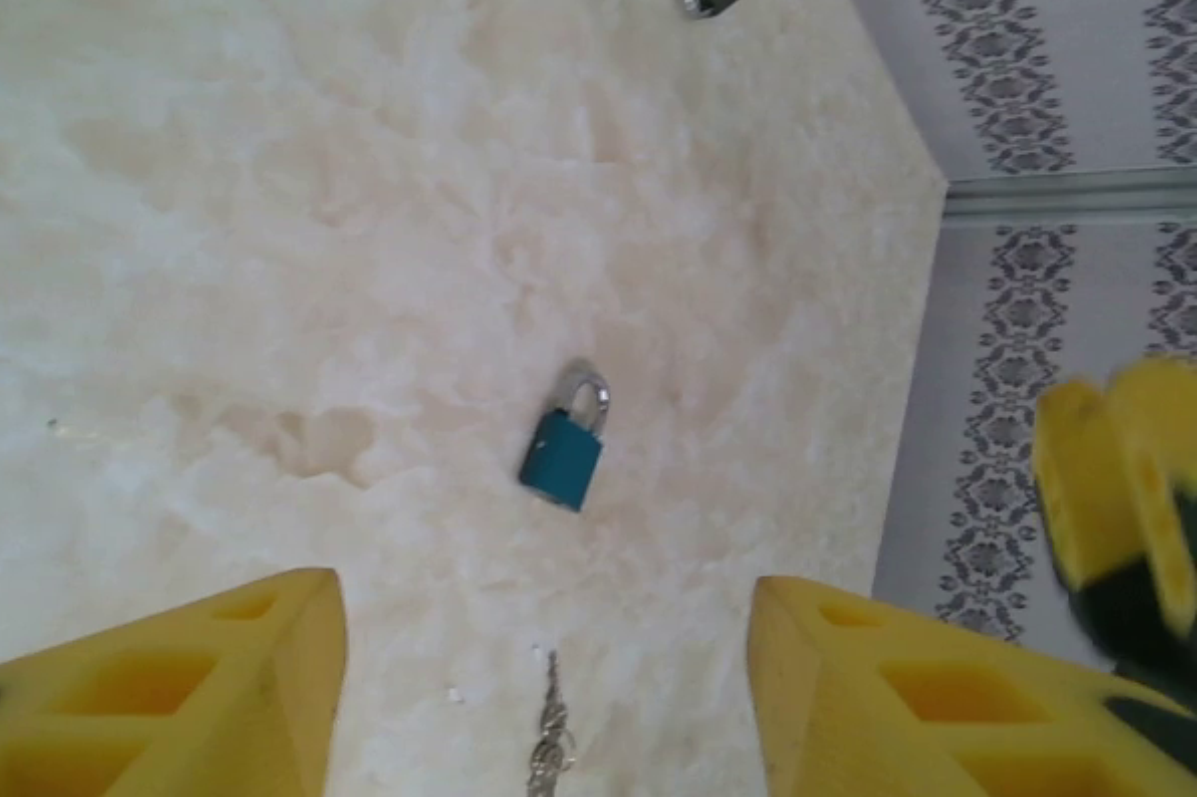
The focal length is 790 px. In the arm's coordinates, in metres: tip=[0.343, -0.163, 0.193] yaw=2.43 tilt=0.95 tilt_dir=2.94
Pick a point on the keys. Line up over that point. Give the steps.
Keys: pixel (551, 753)
Going straight down, the gripper lands at: (30, 431)
Gap right in the picture ≈ 0.211 m
Gap up in the picture ≈ -0.182 m
Picture right, in the arm's axes = (cos(yaw), sin(yaw)) = (cos(2.43), sin(2.43)) = (-0.757, 0.653)
Picture up, in the arm's axes = (-sin(yaw), cos(yaw)) = (-0.653, -0.757)
Move = gap right · picture right + gap up · picture up = 0.211 · (-0.757, 0.653) + (-0.182) · (-0.653, -0.757) = (-0.041, 0.276) m
Goal = tip + move = (0.343, -0.163) + (-0.041, 0.276) = (0.302, 0.113) m
Distance to move = √((-0.041)² + 0.276²) = 0.279 m
Lined up before moving (within 0.02 m)? 0.279 ≥ 0.02, so no
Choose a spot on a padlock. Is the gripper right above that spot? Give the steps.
Padlock: pixel (567, 446)
Going straight down, the gripper lands at: (30, 431)
Gap right in the picture ≈ 0.204 m
Gap up in the picture ≈ -0.031 m
Picture right, in the arm's axes = (cos(yaw), sin(yaw)) = (cos(2.43), sin(2.43)) = (-0.757, 0.653)
Picture up, in the arm's axes = (-sin(yaw), cos(yaw)) = (-0.653, -0.757)
Move = gap right · picture right + gap up · picture up = 0.204 · (-0.757, 0.653) + (-0.031) · (-0.653, -0.757) = (-0.134, 0.157) m
Goal = tip + move = (0.343, -0.163) + (-0.134, 0.157) = (0.209, -0.006) m
Distance to move = √((-0.134)² + 0.157²) = 0.206 m
Lined up (within 0.02 m)? 0.206 ≥ 0.02, so no
